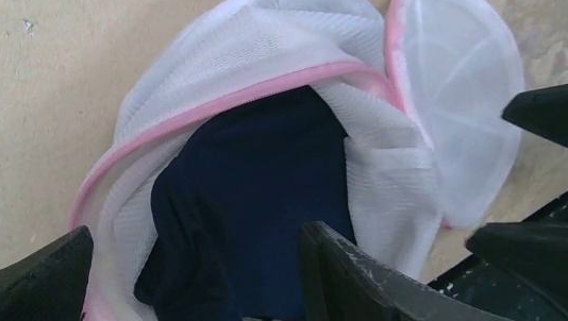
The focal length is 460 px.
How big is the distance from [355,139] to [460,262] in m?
0.17

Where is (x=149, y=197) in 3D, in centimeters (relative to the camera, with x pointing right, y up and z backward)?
(-5.1, -1.4, -16.8)

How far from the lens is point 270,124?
0.20 m

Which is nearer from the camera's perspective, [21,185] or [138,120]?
[138,120]

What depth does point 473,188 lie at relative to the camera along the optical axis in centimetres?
32.7

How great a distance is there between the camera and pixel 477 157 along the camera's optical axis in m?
0.33

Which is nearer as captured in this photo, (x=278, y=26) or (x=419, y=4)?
(x=278, y=26)

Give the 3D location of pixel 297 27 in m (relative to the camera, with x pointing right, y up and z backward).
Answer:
(0.005, 0.054, -0.187)

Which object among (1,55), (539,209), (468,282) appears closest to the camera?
(1,55)

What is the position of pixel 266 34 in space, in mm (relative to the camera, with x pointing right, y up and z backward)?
(-7, 50, -180)

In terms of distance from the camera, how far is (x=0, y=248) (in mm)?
197

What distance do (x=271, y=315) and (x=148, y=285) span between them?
6.0 centimetres

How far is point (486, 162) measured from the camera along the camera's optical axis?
338mm

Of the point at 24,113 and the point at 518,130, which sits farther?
the point at 518,130

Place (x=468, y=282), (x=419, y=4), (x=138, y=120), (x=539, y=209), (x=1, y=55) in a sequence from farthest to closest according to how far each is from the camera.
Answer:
(x=539, y=209) → (x=468, y=282) → (x=419, y=4) → (x=1, y=55) → (x=138, y=120)

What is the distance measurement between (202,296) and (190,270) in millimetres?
11

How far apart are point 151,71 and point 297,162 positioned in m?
0.08

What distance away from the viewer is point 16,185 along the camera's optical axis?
19.9 cm

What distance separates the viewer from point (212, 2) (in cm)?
24.1

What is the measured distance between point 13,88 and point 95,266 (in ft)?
0.31

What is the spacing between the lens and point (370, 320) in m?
0.09

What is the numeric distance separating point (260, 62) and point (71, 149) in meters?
0.11

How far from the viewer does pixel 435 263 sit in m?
0.32
